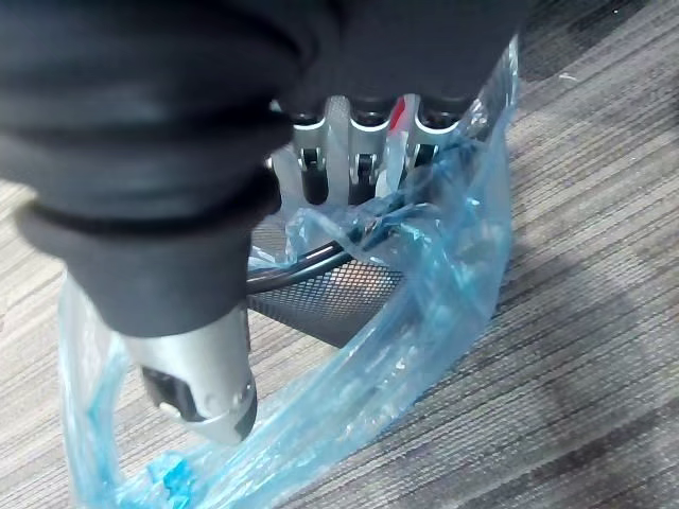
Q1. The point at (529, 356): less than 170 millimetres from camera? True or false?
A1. false

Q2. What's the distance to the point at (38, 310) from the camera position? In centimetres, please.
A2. 59.8 centimetres

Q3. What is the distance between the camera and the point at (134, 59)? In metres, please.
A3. 0.036 metres

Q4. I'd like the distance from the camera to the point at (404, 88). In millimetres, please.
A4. 67 millimetres

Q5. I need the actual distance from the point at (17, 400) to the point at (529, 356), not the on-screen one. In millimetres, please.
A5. 722 millimetres

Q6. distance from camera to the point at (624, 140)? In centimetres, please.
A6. 34.0 centimetres

